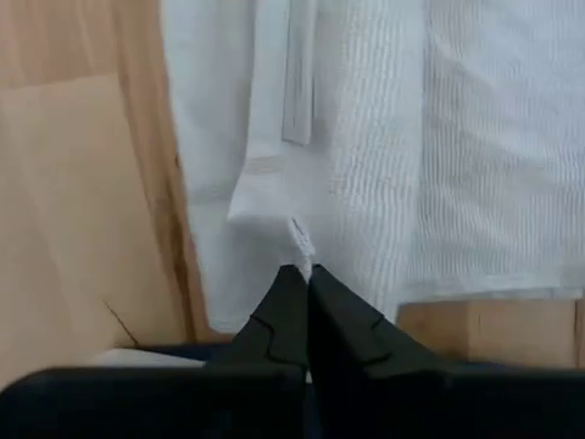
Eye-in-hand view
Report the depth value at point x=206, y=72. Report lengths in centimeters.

approx. 14.0 centimeters

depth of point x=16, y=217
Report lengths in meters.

approx. 0.147 meters

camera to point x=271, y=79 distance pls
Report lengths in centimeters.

approx. 13.6 centimeters

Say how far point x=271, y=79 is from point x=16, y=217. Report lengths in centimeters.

approx. 11.1 centimeters

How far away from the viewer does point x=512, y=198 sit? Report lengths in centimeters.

approx. 15.3 centimeters

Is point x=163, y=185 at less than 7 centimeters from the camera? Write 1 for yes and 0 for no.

0

